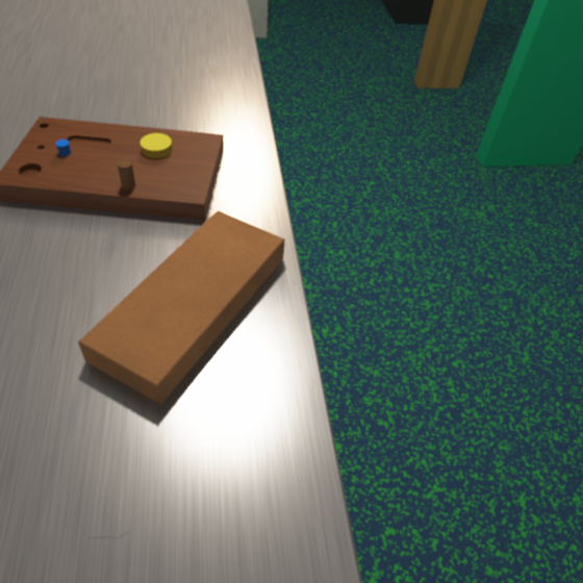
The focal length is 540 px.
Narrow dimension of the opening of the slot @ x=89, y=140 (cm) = 1.4 centimetres
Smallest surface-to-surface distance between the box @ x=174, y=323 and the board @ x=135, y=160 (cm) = 1.8 centimetres
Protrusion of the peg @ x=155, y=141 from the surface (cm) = 0.9 centimetres
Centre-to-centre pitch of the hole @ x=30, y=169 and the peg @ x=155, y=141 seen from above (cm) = 11.8 centimetres
